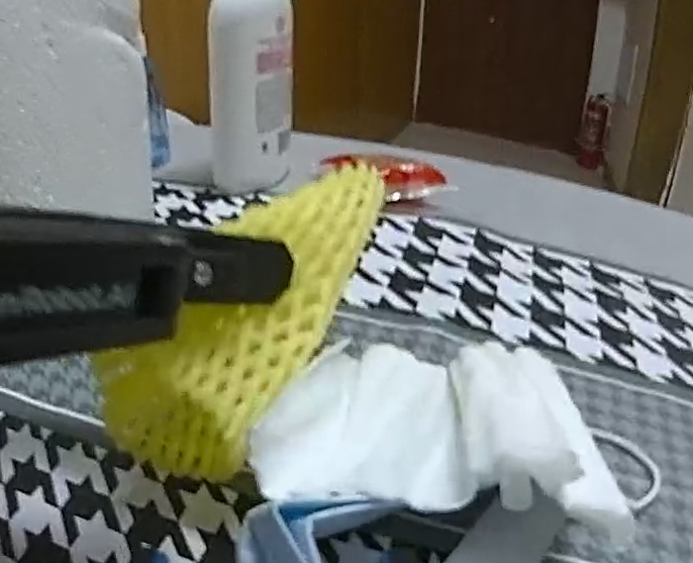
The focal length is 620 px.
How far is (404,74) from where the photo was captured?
3.468m

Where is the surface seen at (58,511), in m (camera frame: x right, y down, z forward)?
(-0.088, 0.068, 0.165)

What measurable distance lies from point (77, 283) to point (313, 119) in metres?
2.208

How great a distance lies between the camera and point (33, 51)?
219 mm

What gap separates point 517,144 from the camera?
3.747m

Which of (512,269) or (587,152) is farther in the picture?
(587,152)

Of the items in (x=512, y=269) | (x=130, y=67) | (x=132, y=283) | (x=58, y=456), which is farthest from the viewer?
(x=512, y=269)

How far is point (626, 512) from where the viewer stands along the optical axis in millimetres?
147

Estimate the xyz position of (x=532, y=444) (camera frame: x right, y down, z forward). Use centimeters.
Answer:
(5.0, 4.1, 15.5)

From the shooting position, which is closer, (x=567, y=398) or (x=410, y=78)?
(x=567, y=398)

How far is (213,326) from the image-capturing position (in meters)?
0.163

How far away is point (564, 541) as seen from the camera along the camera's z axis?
17.2cm

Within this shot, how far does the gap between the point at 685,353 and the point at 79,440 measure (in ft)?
0.916

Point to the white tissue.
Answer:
(433, 426)

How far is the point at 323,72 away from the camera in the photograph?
2196 mm

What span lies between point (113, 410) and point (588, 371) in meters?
0.198

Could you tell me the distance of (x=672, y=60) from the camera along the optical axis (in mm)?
2282

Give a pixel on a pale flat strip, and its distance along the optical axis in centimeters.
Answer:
[504, 557], 15.6 centimeters
